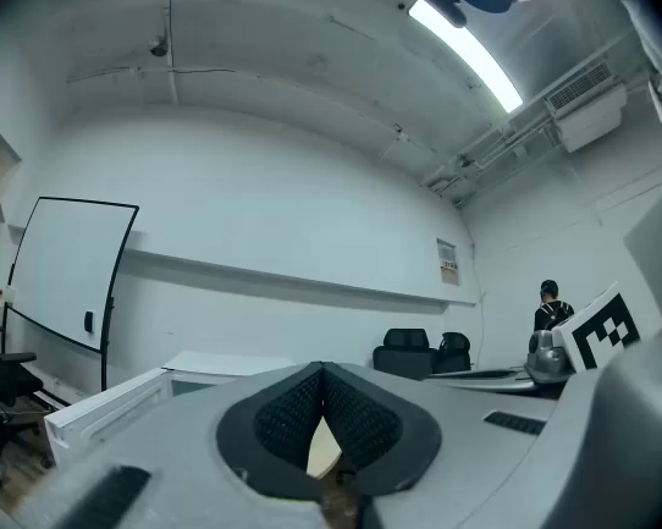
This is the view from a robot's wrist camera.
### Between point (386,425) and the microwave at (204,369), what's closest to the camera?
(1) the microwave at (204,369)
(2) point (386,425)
(2) point (386,425)

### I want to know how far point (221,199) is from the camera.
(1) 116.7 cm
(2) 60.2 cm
(1) 116.7 cm

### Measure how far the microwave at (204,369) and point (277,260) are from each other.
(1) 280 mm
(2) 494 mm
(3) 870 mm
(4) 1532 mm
(3) 870 mm

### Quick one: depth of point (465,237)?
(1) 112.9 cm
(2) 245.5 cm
(2) 245.5 cm

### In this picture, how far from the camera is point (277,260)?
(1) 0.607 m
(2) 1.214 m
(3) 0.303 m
(2) 1.214 m

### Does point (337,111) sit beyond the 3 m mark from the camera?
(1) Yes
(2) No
(2) No

